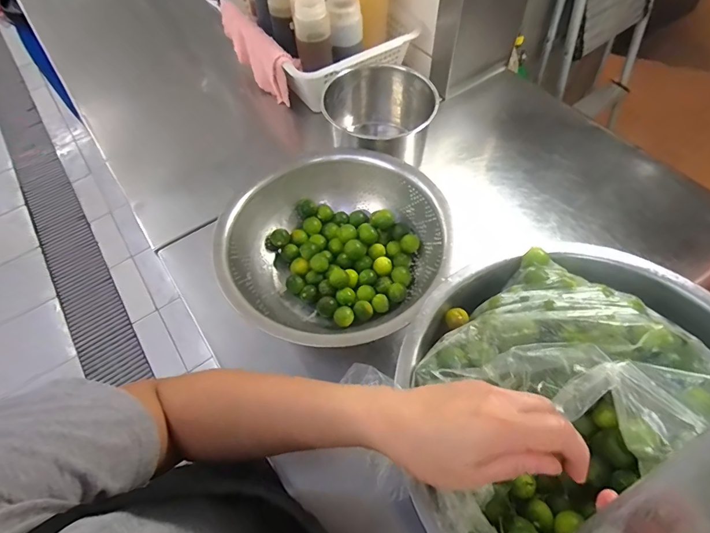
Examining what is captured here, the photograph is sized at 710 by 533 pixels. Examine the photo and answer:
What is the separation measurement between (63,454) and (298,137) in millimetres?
688

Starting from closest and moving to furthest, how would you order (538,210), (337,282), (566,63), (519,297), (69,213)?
(519,297) → (337,282) → (538,210) → (566,63) → (69,213)

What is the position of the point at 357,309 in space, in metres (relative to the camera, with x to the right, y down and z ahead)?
(0.004, 0.056, 0.511)

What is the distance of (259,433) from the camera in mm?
293

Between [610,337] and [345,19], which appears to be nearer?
[610,337]

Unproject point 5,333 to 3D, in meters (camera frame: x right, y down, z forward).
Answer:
(-1.392, 0.268, 1.577)

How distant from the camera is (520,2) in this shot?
0.693m

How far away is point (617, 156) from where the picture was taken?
67.3 centimetres

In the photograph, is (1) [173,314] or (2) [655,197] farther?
(1) [173,314]

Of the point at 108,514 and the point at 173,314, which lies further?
the point at 173,314

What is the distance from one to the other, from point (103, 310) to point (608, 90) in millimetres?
2070

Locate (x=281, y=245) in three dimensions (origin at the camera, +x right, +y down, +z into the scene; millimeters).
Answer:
(-104, -30, 556)

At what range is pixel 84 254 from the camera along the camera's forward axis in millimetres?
1703

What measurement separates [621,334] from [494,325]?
9.8cm

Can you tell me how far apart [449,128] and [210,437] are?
63.7 centimetres

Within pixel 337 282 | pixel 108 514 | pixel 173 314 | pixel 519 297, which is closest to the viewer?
pixel 108 514

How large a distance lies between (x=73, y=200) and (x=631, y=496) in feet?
7.046

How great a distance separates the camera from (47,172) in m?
1.905

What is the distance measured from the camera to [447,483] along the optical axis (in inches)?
9.55

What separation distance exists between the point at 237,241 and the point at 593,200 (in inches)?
21.49

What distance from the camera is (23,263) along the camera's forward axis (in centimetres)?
169.3

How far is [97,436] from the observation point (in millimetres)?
248

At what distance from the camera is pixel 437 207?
0.501 meters
